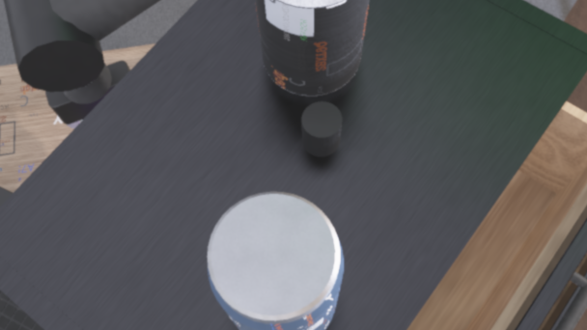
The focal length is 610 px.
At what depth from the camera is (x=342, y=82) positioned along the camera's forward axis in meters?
0.443

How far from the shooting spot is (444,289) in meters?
0.559

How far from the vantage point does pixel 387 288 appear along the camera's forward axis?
0.395m

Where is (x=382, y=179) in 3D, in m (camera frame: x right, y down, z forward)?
(0.062, 0.010, 0.424)

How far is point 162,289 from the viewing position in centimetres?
39.7

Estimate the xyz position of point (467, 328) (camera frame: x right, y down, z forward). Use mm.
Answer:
(153, 144, 539)

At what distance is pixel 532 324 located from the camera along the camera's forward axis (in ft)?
1.316

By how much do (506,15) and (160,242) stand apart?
30.8 cm

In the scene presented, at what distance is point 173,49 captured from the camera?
1.545 ft

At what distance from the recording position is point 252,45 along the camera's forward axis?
0.470 metres

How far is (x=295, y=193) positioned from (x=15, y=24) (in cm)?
42.7

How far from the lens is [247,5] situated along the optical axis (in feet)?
1.592

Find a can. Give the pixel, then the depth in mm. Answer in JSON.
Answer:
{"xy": [312, 13], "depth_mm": 359}

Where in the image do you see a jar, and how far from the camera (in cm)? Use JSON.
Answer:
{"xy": [276, 269], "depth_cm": 28.7}
